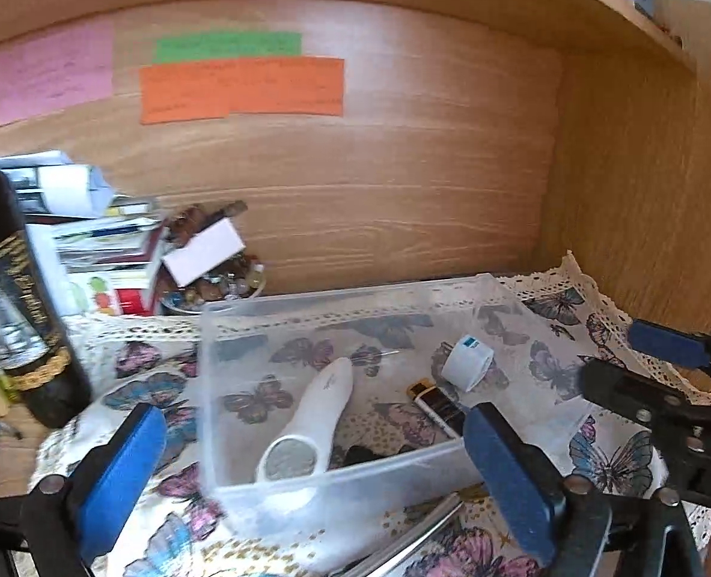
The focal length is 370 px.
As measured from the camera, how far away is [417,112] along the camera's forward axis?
1.242 ft

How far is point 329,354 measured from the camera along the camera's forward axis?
1.080ft

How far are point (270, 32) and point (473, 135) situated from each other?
0.261m

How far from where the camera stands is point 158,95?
0.286 m

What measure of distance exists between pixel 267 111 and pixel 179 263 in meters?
0.173

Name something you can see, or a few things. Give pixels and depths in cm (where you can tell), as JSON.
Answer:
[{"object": "white plug adapter", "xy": [466, 362], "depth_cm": 28.7}, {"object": "clear plastic bin", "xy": [364, 483]}, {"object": "white foot file", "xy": [315, 419], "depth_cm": 22.8}, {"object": "brown lighter", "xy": [439, 404], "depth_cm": 27.2}]

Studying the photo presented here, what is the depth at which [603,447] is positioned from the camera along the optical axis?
0.802ft

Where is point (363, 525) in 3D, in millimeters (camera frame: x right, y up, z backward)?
(8, -142, -191)

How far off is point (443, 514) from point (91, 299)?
12.34 inches

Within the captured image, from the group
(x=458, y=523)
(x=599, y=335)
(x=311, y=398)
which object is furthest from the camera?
(x=599, y=335)

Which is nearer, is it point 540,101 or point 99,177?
point 99,177

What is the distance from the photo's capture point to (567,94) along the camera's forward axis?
39.5 centimetres

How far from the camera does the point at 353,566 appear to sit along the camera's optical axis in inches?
6.54

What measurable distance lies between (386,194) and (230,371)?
0.261m

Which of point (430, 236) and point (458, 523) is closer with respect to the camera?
point (458, 523)

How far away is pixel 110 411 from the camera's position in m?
0.227

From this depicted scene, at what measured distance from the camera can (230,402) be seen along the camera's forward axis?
0.266 metres

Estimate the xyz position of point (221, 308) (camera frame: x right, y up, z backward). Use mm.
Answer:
(-109, -16, -288)
